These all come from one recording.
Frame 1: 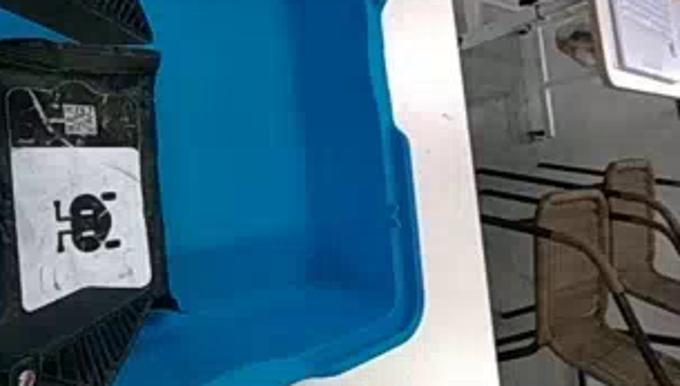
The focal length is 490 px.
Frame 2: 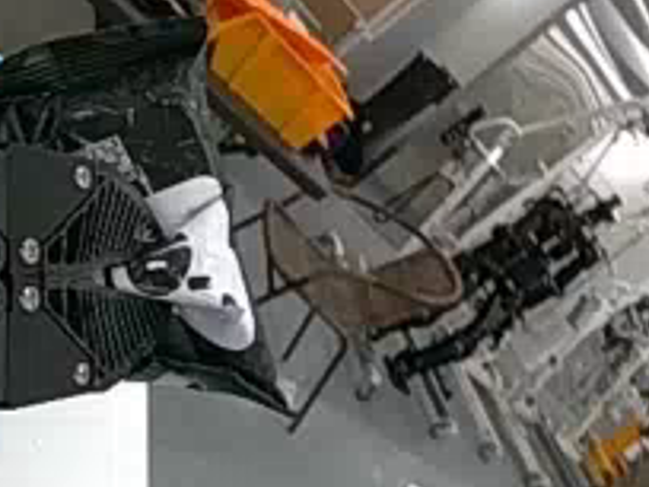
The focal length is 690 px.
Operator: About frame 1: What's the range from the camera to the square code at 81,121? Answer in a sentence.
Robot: The z-distance from the camera to the square code at 81,121 is 20.5 cm.
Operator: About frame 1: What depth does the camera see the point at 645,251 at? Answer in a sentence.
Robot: The estimated depth of the point at 645,251 from the camera is 170.1 cm.
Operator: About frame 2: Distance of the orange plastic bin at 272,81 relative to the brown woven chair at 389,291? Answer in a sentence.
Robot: The actual distance between the brown woven chair at 389,291 and the orange plastic bin at 272,81 is close to 72.5 cm.
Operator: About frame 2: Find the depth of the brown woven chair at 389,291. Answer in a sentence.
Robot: The depth of the brown woven chair at 389,291 is 195.3 cm.
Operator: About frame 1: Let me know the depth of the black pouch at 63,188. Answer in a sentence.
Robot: The distance between the lens and the black pouch at 63,188 is 19.8 cm.
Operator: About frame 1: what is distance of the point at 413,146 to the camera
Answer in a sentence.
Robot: The point at 413,146 has a depth from the camera of 41.5 cm.
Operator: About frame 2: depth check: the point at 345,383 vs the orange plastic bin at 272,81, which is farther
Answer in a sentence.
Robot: In terms of distance to the camera, between the point at 345,383 and the orange plastic bin at 272,81 the larger belongs to the point at 345,383.
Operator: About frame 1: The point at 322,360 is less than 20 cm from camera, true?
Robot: No.
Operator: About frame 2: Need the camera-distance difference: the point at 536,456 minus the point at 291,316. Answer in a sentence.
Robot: The camera's distance to the point at 536,456 is greater than its distance to the point at 291,316 by 142.2 cm.
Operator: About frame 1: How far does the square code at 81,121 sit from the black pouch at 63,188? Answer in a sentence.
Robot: The black pouch at 63,188 and the square code at 81,121 sit about 3.0 cm from each other.
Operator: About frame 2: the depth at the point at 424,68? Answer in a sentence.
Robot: The distance from the camera to the point at 424,68 is 541.2 cm.
